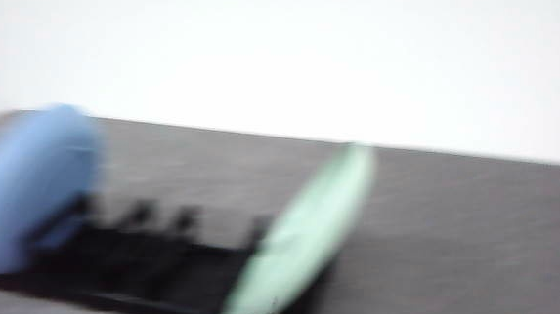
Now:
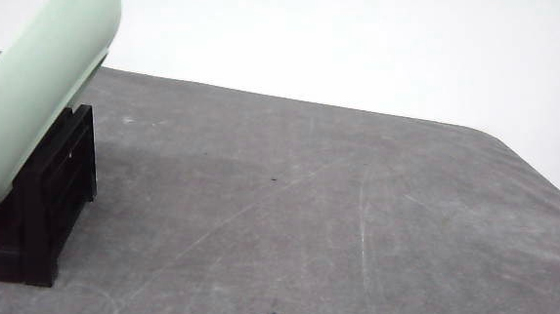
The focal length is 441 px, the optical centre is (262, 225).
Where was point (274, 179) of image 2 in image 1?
[489, 262]
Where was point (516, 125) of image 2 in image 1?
out of view
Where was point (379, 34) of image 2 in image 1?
out of view
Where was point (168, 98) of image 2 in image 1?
[389, 171]
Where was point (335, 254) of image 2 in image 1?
out of view
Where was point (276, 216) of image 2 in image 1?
[491, 304]
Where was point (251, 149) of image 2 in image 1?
[467, 226]
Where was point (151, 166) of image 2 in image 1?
[378, 246]
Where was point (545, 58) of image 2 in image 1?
out of view
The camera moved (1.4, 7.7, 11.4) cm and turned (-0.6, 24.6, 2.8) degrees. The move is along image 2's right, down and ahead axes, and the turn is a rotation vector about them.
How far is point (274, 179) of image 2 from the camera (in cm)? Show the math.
Match in image 1: (489, 262)
Lens distortion: small
With the camera's turn undone = (489, 262) rotated by (0.6, -24.6, -2.8) degrees = (284, 248)
Parallax in y = 248 − 179 = 69 px
Pixels from centre = 248 − 225 = 23 px
Depth = (focal length × move down − pixels from centre × move ahead) / parallax = (441 × 7.7 − 23 × 11.4) / 69 = (3395.7 − 262.2) / 69 = 3133.5 / 69 = 45.4 cm
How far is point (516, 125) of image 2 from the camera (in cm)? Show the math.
Match in image 1: out of view, so can't triangulate
Depth by eye ≈ 70.9 cm
